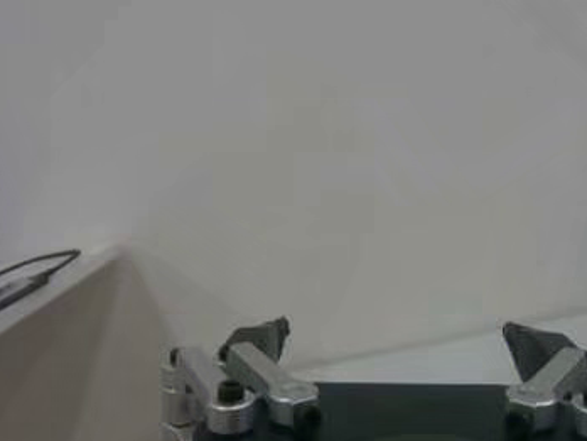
Which is more close to camera, the point at (562, 110) or the point at (186, 173)?
=> the point at (562, 110)
In the actual world, the point at (225, 200) is how far from the point at (562, 110)?
=> roughly 40.9 cm
What's the as-the-crow-flies distance from the point at (309, 326) to the point at (43, 174)?
=> That's roughly 37.0 cm.
Is distance camera to the point at (44, 367) smaller than 150 cm?
=> Yes
How far is the point at (44, 367) to the point at (188, 213)?
=> About 28.5 cm.
Estimate the distance from the camera to the point at (309, 326).
=> That's 70.3 cm.
Depth reading at the point at (188, 213)?
=> Around 69.5 cm.
How far away does the point at (225, 200) sit from the point where this was shot?
=> It's about 68.3 cm away.
